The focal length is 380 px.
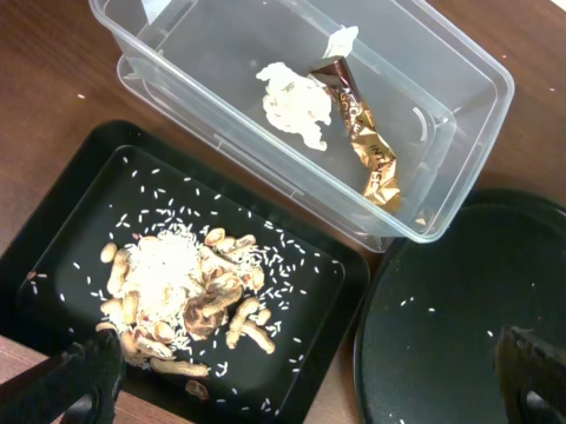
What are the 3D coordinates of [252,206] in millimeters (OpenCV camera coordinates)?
(-28, -5, 372)

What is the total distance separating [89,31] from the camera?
37.4 centimetres

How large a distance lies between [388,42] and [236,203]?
8.89 inches

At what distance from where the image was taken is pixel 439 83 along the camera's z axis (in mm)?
389

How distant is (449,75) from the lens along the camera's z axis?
0.370 metres

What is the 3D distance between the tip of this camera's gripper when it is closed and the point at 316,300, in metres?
0.287

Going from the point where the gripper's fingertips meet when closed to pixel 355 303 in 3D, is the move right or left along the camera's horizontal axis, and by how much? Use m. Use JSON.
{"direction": "right", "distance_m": 0.064}

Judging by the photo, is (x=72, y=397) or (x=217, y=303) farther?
(x=217, y=303)

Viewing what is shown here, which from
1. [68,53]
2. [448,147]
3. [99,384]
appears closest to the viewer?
[99,384]

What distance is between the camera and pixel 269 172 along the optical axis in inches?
14.64

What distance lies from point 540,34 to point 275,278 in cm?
47.6

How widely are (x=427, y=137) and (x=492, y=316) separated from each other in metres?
0.212

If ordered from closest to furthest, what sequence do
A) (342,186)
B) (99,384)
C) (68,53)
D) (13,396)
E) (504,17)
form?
(13,396)
(99,384)
(342,186)
(68,53)
(504,17)

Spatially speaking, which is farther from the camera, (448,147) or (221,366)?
(448,147)

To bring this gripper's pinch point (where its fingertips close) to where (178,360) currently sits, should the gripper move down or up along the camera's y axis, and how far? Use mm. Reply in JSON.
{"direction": "down", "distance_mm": 97}

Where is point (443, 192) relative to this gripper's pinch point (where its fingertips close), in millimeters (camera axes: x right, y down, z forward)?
(137, -51, 236)

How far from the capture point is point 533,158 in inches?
17.76

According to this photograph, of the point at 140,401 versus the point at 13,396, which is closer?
the point at 13,396

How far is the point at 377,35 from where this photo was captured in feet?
1.264

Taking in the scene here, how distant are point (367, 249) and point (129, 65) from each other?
0.292 m

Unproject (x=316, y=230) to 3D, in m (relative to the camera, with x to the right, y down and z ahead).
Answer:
(0.033, 0.017, 0.366)

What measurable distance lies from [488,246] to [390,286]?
13.1cm

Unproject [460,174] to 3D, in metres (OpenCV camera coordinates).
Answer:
(0.154, -0.032, 0.320)

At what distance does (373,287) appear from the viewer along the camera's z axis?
0.377 metres

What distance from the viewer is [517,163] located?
0.445 m

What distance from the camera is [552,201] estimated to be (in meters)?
0.420

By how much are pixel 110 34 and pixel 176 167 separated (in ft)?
0.474
